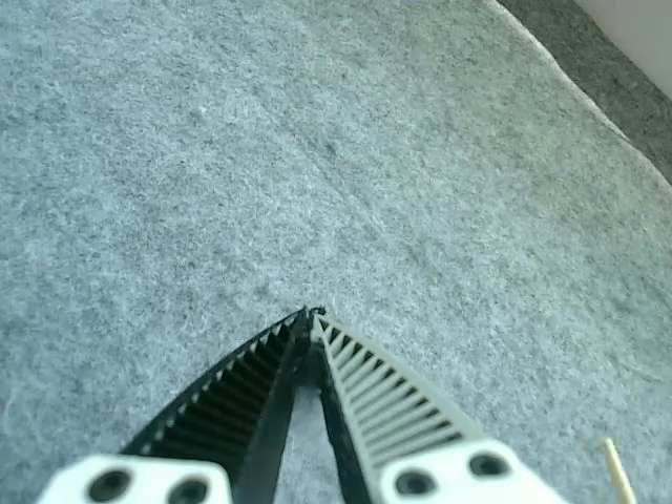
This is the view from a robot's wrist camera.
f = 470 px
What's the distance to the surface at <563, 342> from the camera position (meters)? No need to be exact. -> 0.23
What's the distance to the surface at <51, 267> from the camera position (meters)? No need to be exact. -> 0.16
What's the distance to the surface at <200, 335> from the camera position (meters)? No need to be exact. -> 0.17
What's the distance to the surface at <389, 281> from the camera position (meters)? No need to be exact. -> 0.20
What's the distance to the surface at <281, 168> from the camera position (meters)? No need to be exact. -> 0.21
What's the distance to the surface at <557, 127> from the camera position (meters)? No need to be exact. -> 0.30
